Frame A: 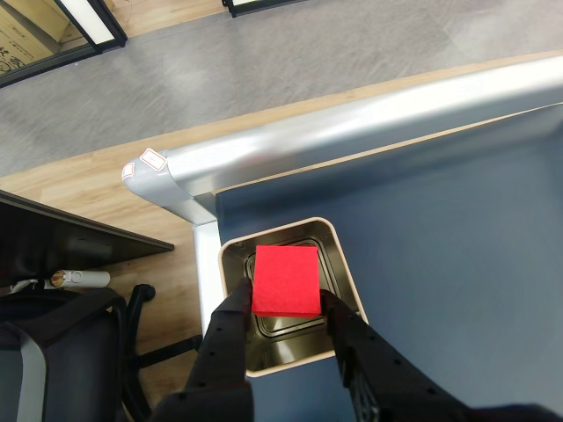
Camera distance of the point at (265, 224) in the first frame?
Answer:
About 0.19 m from the camera.
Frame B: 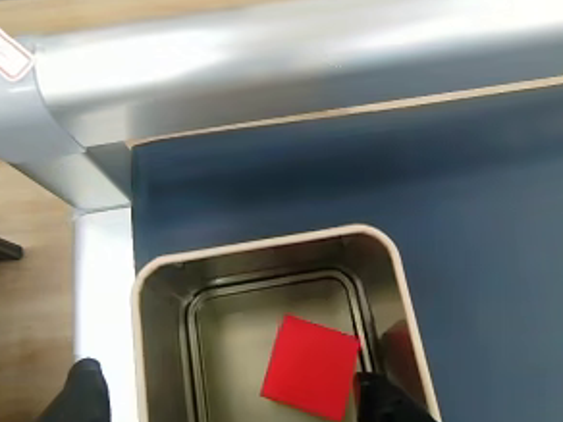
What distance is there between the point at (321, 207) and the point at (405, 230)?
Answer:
Roughly 0.04 m in a straight line.
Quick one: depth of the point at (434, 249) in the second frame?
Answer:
Close to 0.19 m.
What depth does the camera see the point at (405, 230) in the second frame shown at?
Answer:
0.19 m.
